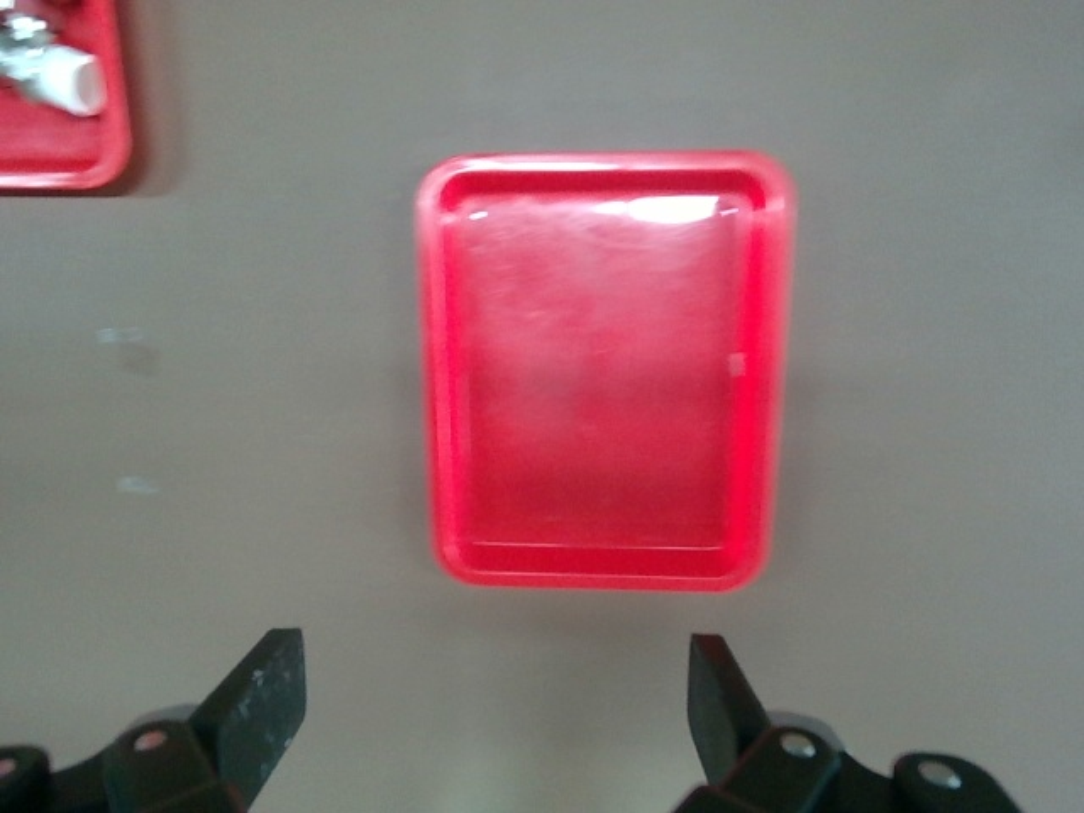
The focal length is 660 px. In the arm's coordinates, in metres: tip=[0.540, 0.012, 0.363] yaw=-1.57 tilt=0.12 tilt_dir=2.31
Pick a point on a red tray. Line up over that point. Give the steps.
Red tray: pixel (603, 292)
Going straight down, the gripper lands at: (569, 393)
Offset right in the picture ≈ 0.026 m
Offset up in the picture ≈ 0.080 m
Picture right, in the arm's axes = (cos(yaw), sin(yaw)) = (cos(-1.57), sin(-1.57)) = (0.001, -1.000)
Picture up, in the arm's axes = (-sin(yaw), cos(yaw)) = (1.000, 0.001)
Move = offset right × picture right + offset up × picture up = 0.026 × (0.001, -1.000) + 0.080 × (1.000, 0.001) = (0.080, -0.026) m
New position = tip + move = (0.540, 0.012) + (0.080, -0.026) = (0.620, -0.014) m
Distance to move = √(0.080² + (-0.026)²) = 0.084 m
Lined up before moving (within 0.02 m)? 0.084 ≥ 0.02, so no
